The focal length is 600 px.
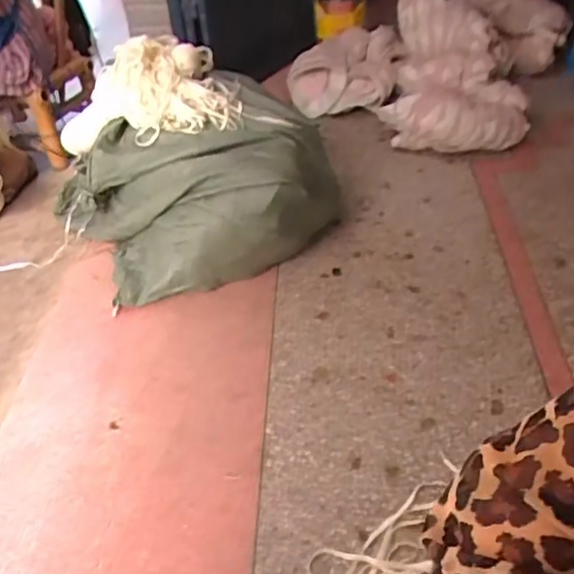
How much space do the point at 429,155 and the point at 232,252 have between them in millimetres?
769

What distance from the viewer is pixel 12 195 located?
5.576 ft

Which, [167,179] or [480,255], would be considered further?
[480,255]

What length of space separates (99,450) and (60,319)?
38.1cm

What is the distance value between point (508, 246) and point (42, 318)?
1.130 metres

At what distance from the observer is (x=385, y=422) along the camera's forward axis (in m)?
1.121

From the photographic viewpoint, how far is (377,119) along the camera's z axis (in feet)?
6.542

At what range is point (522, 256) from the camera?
4.831ft

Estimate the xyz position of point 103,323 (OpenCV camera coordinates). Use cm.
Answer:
(-40.4, 8.1, 132.5)

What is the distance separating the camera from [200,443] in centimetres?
110.3

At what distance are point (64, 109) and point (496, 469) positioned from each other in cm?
186.6

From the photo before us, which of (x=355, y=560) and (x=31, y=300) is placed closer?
(x=355, y=560)

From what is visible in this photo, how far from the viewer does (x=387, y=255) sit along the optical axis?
1.466 metres

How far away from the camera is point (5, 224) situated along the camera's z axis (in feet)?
5.425

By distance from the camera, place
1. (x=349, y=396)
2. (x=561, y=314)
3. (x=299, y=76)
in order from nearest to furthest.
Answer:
(x=349, y=396) → (x=561, y=314) → (x=299, y=76)

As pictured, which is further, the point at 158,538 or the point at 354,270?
the point at 354,270

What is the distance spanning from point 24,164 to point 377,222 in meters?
1.050

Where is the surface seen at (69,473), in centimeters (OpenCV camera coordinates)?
(-38.7, 33.2, 106.8)

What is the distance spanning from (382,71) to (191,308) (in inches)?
49.46

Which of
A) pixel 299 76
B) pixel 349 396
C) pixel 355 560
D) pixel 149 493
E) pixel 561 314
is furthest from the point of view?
pixel 299 76

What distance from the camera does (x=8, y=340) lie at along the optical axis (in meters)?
1.354

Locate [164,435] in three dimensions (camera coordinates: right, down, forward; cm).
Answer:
(-22.6, 27.5, 110.9)

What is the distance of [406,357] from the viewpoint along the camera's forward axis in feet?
4.040
